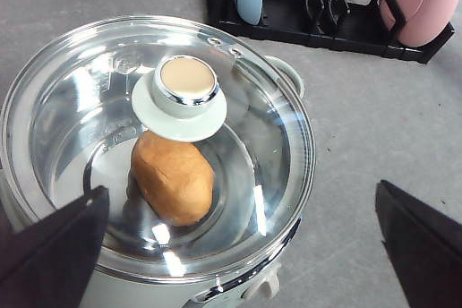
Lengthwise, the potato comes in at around 9 cm.
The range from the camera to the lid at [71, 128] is 37 cm.
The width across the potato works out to 6 cm.
